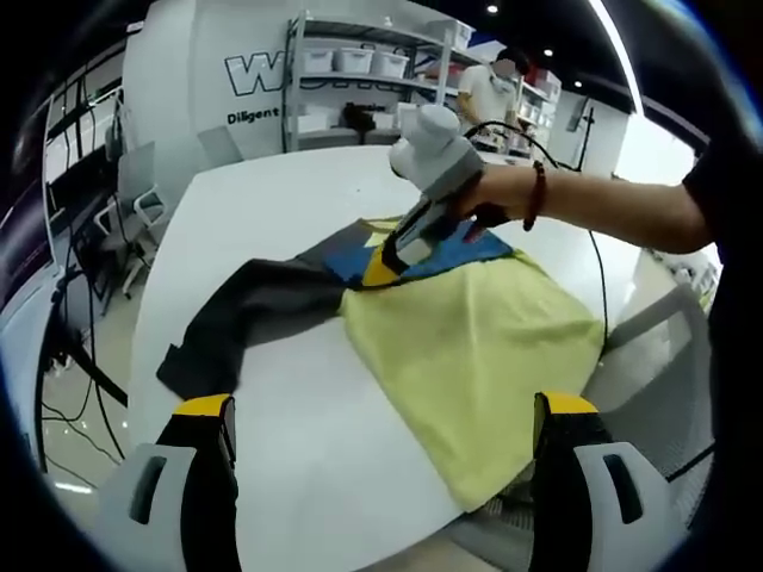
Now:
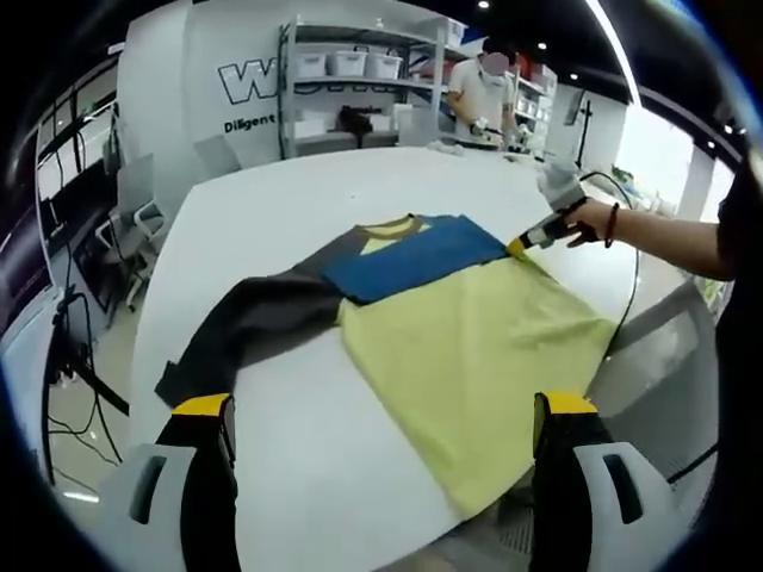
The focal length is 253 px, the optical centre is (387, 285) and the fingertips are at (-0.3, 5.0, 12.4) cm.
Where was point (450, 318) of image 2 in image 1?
[451, 313]
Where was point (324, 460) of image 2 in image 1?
[328, 448]
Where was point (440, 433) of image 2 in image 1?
[442, 425]
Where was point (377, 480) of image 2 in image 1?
[380, 471]
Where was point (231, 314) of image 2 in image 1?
[236, 294]
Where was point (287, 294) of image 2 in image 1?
[292, 280]
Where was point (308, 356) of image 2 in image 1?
[310, 343]
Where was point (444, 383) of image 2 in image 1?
[445, 375]
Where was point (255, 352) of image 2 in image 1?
[259, 333]
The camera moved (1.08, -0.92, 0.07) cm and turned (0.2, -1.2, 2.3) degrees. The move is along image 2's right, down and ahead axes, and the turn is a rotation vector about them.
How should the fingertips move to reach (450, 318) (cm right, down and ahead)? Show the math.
Match in image 1: (451, 313)
Lens distortion: small
Corrected for the turn = (451, 313) rotated by (-0.2, 1.2, -2.3) degrees = (458, 311)
Parallax in x = 458 - 450 = 8 px, too small to triangulate
Estimated depth: about 29.9 cm
Right of the camera: about 7.6 cm
Down from the camera: about 4.0 cm
From the fingertips = (right, down, depth) - fingertips = (7.6, 4.0, 29.9) - (-0.3, 5.0, 12.4) = (7.9, -1.0, 17.5) cm
Between the fingers? no
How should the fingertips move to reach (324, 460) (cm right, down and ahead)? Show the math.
Match in image 1: (328, 448)
Lens distortion: too large to triangulate
Estimated depth: about 17.3 cm
Right of the camera: about -5.3 cm
Down from the camera: about 14.8 cm
From the fingertips = (right, down, depth) - fingertips = (-5.3, 14.8, 17.3) - (-0.3, 5.0, 12.4) = (-5.0, 9.8, 4.9) cm
Between the fingers? no
